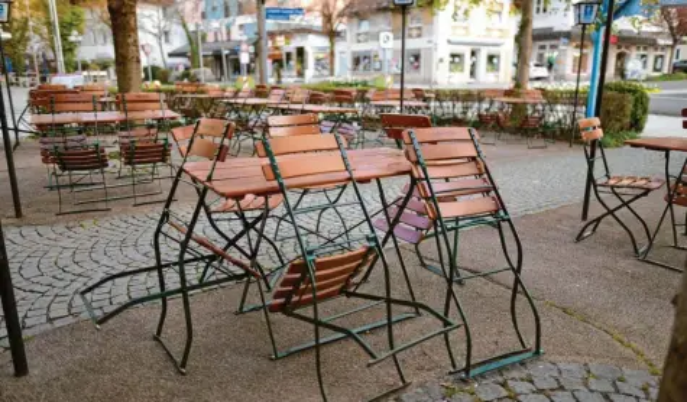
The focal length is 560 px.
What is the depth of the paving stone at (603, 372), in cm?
286.3
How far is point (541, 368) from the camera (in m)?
2.89
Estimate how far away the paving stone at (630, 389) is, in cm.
271.3
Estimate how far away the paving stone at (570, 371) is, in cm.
287.5
